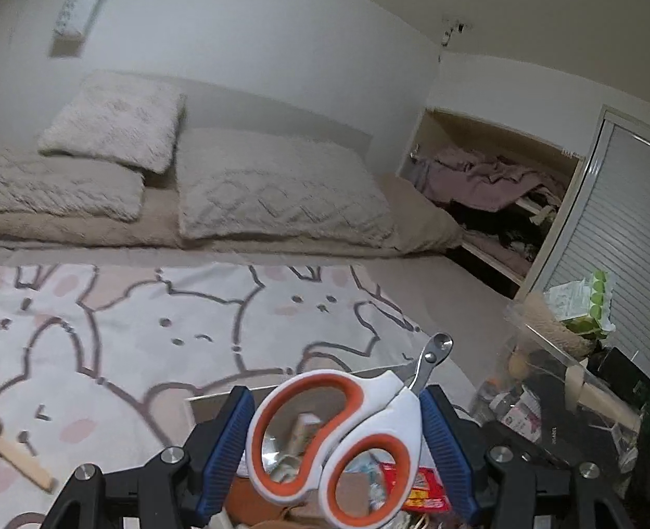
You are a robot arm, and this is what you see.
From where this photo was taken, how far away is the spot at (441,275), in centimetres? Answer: 105.3 cm
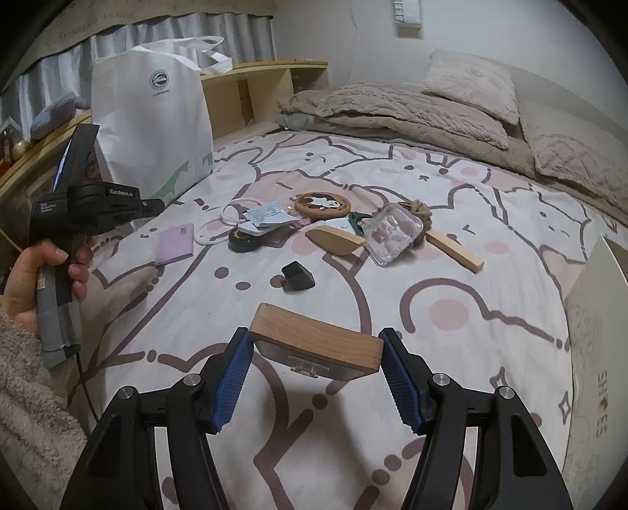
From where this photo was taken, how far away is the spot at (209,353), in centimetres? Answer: 21.6 cm
